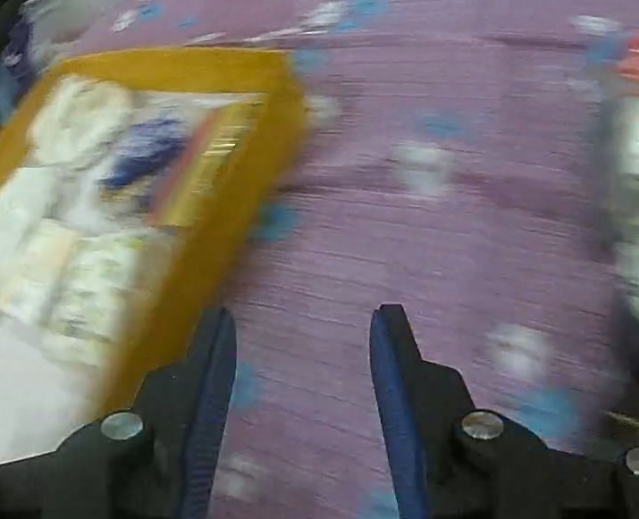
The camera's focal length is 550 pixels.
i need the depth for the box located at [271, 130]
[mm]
About 256 mm.
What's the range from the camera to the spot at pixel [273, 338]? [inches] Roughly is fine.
I'd say 9 in.
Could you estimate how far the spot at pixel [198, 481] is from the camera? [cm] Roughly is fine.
That's 9 cm.
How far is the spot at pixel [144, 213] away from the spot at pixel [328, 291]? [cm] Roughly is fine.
They're about 11 cm apart.
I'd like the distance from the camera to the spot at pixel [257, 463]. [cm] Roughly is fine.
That's 20 cm.
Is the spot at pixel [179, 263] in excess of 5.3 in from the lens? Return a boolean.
True
